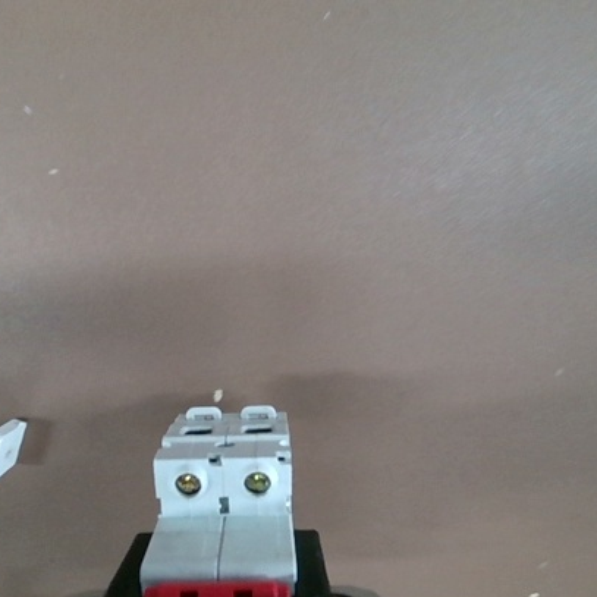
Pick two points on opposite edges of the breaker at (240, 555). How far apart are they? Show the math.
Actual size ≈ 3.6 cm
Edge pixels: (145, 555), (295, 555)
Size in pixels = 295 − 145 = 150 px
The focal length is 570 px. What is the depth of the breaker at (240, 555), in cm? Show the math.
Distance from the camera = focal length × actual size ÷ size in pixels = 570 × 3.6 ÷ 150 = 13.7 cm
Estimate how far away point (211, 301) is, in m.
0.222
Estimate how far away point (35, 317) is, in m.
0.227
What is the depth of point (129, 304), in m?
0.224
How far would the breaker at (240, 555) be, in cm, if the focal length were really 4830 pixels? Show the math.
Distance from the camera = focal length × actual size ÷ size in pixels = 4830 × 3.6 ÷ 150 = 115.9 cm
